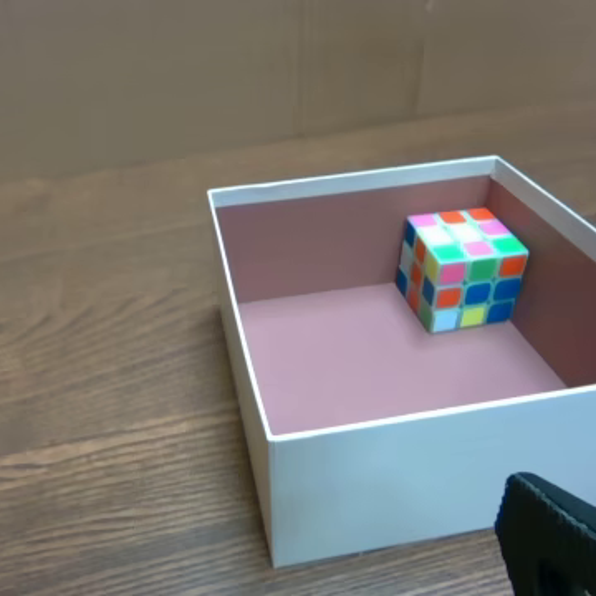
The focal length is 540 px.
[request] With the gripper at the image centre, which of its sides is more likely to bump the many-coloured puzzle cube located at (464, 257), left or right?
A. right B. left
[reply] A.
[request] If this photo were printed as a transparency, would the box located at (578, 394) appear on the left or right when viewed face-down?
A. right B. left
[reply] B.
